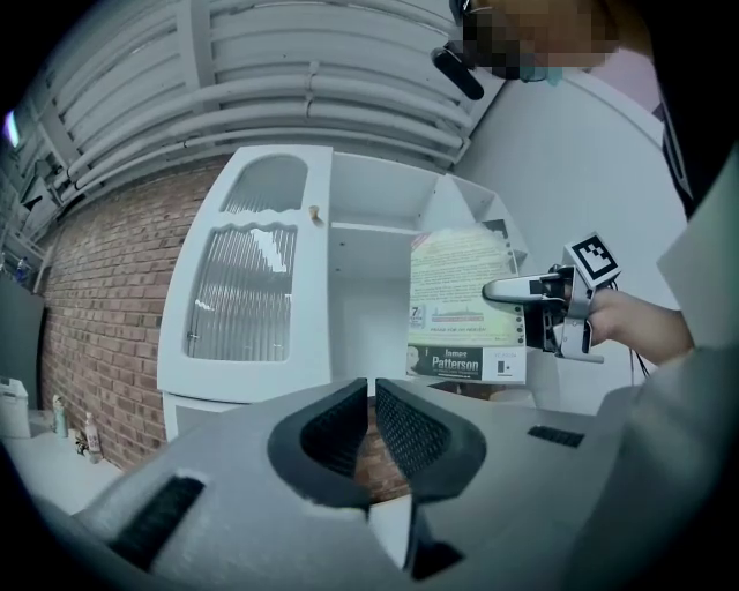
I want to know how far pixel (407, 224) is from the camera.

729 mm

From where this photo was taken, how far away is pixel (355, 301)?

542 mm

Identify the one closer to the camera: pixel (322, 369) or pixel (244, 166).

pixel (322, 369)

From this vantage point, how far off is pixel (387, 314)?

555 mm

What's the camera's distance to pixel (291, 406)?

67 mm

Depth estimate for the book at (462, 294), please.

249 mm

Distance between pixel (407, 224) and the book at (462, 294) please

572 mm

